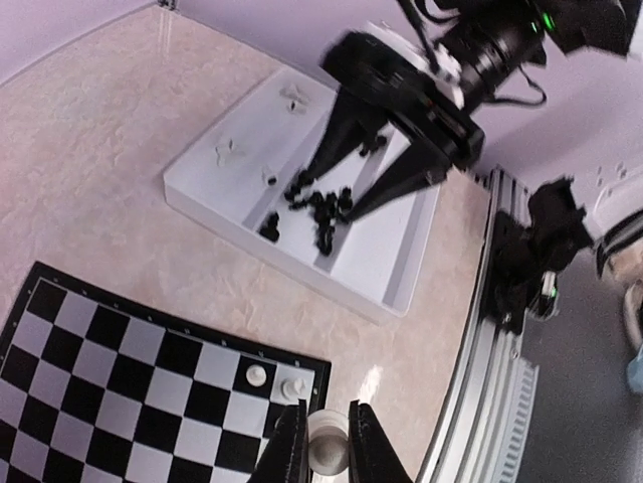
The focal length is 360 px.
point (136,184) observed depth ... 334 mm
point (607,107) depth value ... 407 mm
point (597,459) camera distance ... 338 mm
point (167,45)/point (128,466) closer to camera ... Point (128,466)
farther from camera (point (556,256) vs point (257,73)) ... Point (257,73)
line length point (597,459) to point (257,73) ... 770 mm
